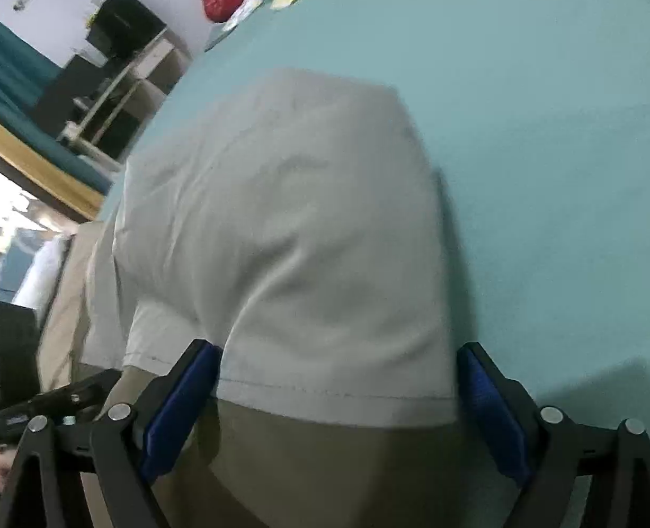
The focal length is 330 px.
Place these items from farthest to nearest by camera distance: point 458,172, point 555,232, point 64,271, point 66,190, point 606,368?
point 66,190 > point 64,271 > point 458,172 > point 555,232 > point 606,368

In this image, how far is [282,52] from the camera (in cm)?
36.0

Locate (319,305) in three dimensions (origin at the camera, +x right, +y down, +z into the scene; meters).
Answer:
(-0.001, 0.011, 0.090)

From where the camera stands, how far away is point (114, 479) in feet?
0.143

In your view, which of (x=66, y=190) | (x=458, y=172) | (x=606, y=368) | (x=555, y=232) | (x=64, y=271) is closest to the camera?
(x=606, y=368)

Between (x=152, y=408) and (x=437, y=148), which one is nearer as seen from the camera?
(x=152, y=408)

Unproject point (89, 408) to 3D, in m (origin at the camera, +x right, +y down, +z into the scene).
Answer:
(-0.132, 0.081, 0.134)

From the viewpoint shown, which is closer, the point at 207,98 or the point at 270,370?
the point at 270,370

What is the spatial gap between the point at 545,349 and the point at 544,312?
12 millimetres

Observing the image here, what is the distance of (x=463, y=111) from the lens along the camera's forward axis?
13.7 cm

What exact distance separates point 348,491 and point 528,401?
0.054 metres

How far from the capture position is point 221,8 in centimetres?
99.9

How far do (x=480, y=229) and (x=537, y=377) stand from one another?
5.6cm

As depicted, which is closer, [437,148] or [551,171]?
[551,171]

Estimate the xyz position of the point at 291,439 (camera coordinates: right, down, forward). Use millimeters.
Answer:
(-10, 50, 83)

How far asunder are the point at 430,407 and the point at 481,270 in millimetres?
50

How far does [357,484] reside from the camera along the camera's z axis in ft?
0.244

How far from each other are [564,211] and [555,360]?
0.169 ft

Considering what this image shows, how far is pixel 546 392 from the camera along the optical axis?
7.3 cm

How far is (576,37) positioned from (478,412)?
20.0 centimetres

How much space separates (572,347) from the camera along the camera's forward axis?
7.3 centimetres

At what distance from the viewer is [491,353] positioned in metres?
0.089

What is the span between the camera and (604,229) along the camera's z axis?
7.8 centimetres
